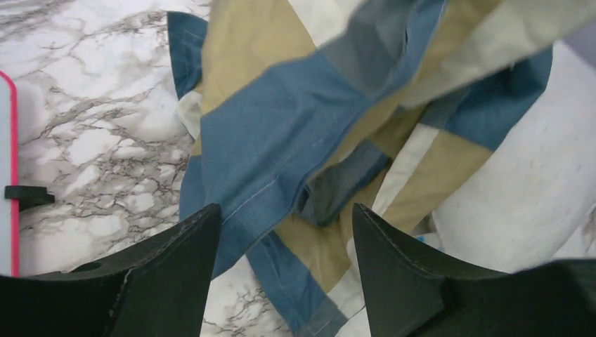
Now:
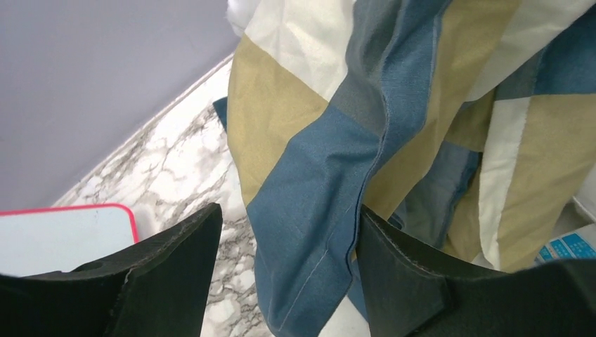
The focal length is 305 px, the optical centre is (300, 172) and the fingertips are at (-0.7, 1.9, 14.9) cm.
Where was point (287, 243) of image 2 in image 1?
[239, 159]
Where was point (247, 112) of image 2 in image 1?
[231, 27]
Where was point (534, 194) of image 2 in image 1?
[413, 200]
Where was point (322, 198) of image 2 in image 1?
[288, 127]
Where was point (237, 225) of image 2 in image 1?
[149, 147]
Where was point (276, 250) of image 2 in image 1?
[224, 163]
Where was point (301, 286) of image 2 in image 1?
[237, 206]
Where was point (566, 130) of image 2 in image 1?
[450, 162]
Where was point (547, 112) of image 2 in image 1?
[444, 145]
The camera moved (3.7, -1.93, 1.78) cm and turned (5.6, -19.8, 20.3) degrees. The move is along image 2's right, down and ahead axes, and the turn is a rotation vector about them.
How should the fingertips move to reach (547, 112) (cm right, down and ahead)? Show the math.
Same point in image 1: (444, 145)
Lens distortion: small
Without the rotation = (444, 145) rotated by (-5.6, 19.8, -20.3) degrees = (579, 89)
Disparity in x = 579 - 547 = 32 px
Pixels from centre = 579 - 300 = 279 px
Depth = (focal length × move right - pixels from centre × move ahead) / disparity = (305 × 3.7 - 279 × 1.78) / 32 = (1128.5 - 496.62) / 32 = 631.88 / 32 = 19.7 cm
Right of the camera ≈ 16.1 cm
Down from the camera ≈ -3.9 cm
Offset = (right, down, depth) - fingertips = (16.1, -3.9, 19.7) - (-0.7, 1.9, 14.9) = (16.8, -5.8, 4.8) cm
If I closed now, would that point be between the fingertips? no
